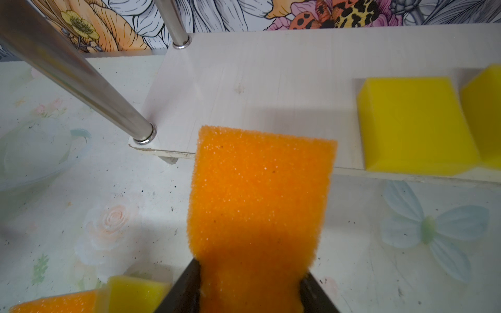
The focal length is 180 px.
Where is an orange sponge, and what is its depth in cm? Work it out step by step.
Position in the image: (260, 190)
Endpoints: (188, 217), (320, 233)
Size in the image = √((320 - 188)² + (233 - 217)²) = 133 px
Real size ≈ 6.4 cm
Depth = focal length · real size / size in the image = 180 · 6.4 / 133 = 8.7 cm
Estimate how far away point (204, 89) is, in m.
0.24
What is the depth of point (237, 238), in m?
0.08
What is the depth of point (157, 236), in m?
0.24
